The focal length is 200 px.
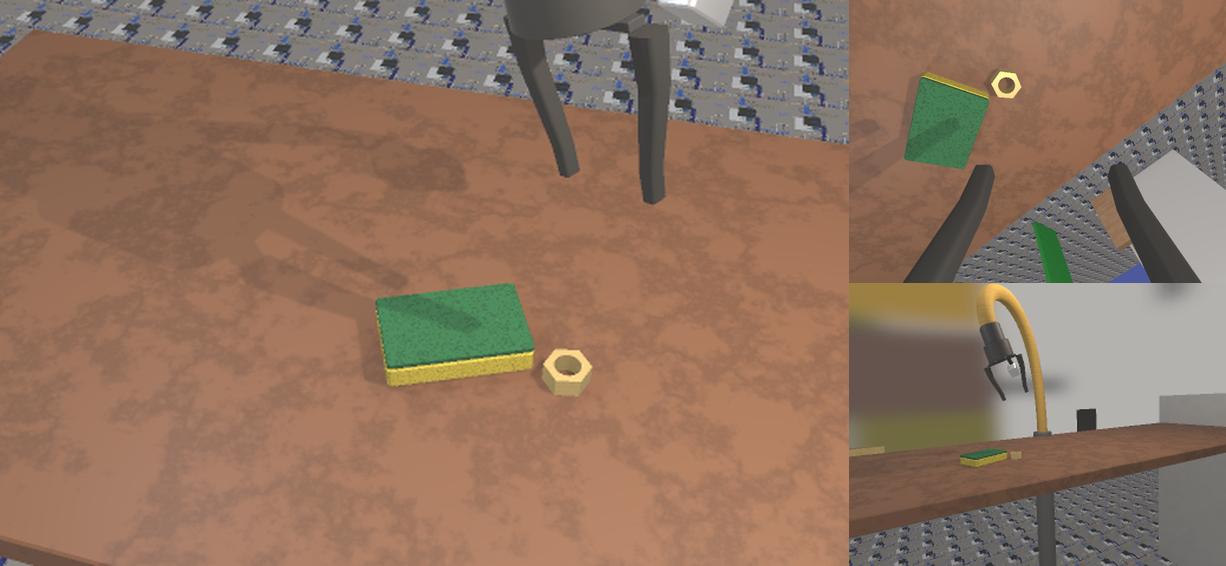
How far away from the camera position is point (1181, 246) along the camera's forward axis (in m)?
1.505

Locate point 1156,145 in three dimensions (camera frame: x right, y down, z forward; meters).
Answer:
(1.137, 0.031, 1.850)

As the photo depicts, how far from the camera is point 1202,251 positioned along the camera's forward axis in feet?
4.645

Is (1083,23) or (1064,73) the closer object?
(1083,23)

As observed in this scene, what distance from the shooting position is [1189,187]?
1.681 metres

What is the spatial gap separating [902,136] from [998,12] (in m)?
0.199

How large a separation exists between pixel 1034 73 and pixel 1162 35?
19.4cm

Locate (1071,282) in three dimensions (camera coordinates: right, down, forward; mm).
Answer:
(317, 1289, 1825)

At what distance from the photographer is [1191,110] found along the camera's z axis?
1.701 meters

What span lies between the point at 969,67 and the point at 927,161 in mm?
135

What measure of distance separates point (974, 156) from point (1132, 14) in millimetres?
299

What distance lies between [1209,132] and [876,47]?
2590 mm

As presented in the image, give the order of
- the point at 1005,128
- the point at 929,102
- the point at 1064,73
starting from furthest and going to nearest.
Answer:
the point at 1005,128 → the point at 1064,73 → the point at 929,102

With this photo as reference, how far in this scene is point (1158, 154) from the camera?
6.374 ft

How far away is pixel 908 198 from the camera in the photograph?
0.337 meters

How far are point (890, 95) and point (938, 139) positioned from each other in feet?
0.233

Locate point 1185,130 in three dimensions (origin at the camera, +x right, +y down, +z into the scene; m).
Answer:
(1.407, -0.104, 1.836)

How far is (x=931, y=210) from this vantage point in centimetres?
36.4

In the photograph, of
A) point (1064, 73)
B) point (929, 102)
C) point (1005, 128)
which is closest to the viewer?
point (929, 102)

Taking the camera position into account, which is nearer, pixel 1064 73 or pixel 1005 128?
pixel 1064 73

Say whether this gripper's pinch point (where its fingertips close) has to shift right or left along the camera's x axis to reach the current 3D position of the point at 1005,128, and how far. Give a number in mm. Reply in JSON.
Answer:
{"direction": "left", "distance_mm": 56}

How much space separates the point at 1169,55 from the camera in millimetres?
301

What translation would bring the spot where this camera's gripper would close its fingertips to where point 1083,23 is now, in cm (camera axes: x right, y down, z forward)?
(5.0, -16.4, 13.4)

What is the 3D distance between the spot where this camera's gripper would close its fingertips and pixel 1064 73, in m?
0.202

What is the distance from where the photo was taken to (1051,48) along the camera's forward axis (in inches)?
10.04
